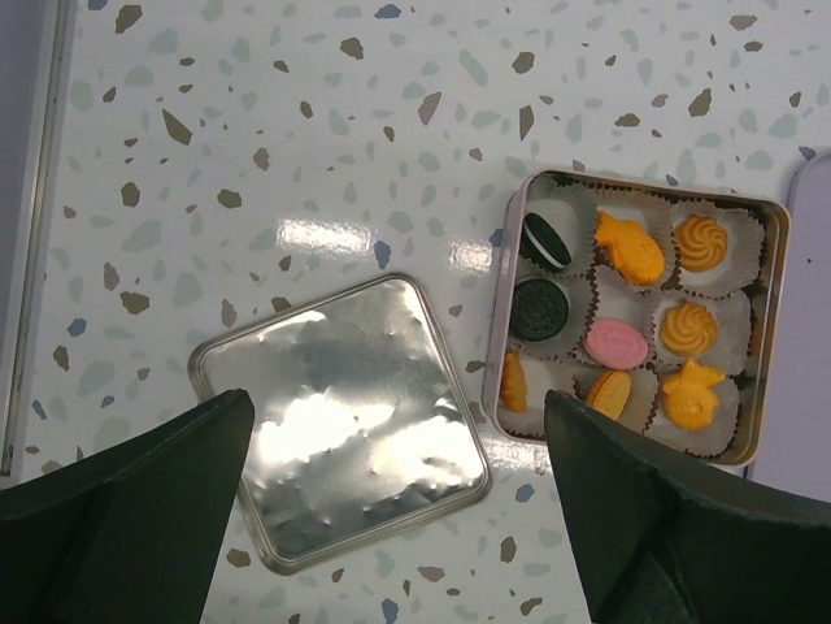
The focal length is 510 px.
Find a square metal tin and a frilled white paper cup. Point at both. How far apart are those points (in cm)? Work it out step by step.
Square metal tin: pixel (365, 451), depth ≈ 38.5 cm
Frilled white paper cup: pixel (736, 272), depth ≈ 36.8 cm
Offset in the image plane ≈ 30.6 cm
Depth offset = 38.5 − 36.8 = 1.7 cm
Distance = √(offset in the image plane² + depth offset²) = √(30.6² + 1.7²) = 30.6 cm
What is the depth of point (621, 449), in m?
0.096
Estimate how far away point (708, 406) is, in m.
0.354
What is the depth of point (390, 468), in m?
0.385
